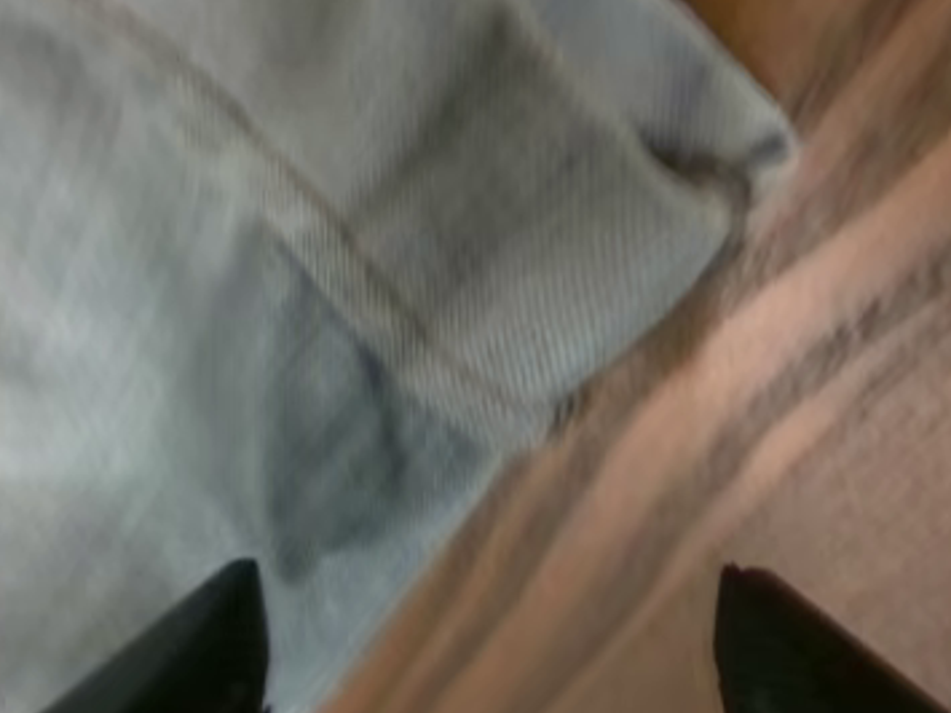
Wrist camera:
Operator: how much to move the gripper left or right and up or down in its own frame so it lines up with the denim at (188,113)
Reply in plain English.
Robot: The gripper should go 0.03 metres to the left and 0.05 metres up.
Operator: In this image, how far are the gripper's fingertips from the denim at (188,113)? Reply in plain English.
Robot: 0.06 metres, roughly.
